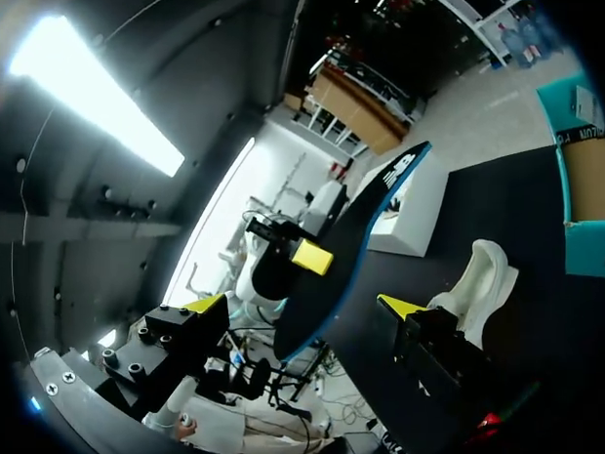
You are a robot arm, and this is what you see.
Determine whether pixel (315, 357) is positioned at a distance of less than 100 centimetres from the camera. No
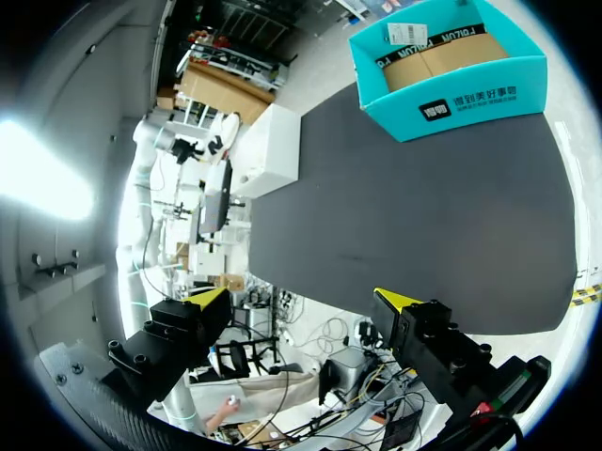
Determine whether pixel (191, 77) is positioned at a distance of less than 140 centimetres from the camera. No
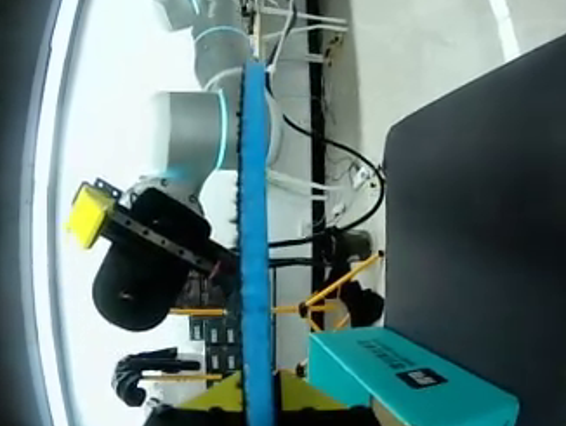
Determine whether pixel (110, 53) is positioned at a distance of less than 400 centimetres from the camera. Yes
